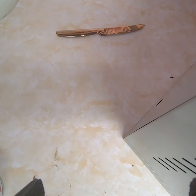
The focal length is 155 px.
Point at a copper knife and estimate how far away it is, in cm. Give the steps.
Pixel: (99, 32)
Edge pixels: (56, 35), (142, 28)
Apparent size = √((142 − 56)² + (35 − 28)²) = 86 px
True size ≈ 20.8 cm
Depth = focal length × true size / apparent size = 155 × 20.8 / 86 = 37.5 cm
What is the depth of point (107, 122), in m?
0.311
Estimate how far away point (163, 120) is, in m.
0.135
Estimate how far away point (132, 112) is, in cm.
32.4
